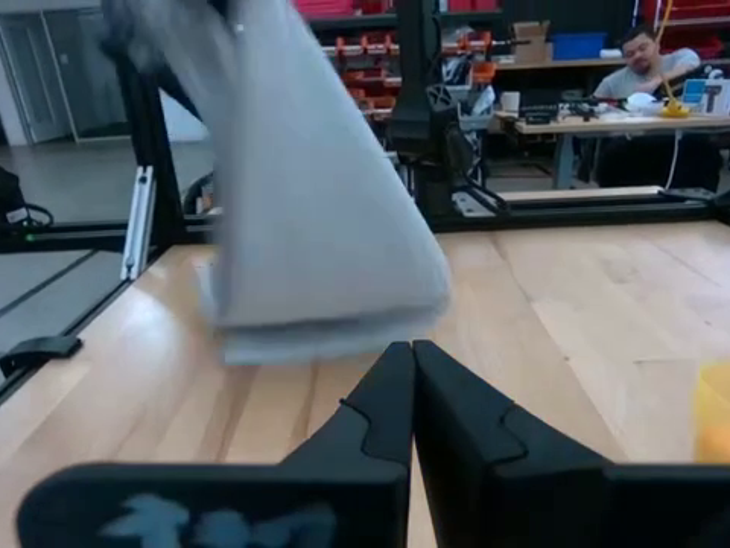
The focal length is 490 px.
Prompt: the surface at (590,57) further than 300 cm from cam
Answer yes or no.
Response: Yes.

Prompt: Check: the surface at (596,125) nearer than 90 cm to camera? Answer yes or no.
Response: No.

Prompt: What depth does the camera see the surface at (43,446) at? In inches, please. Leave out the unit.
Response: 12

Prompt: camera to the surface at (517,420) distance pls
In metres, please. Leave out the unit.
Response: 0.07

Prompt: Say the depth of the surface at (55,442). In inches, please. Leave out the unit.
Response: 12

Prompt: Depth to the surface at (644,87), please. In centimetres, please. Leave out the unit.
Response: 225

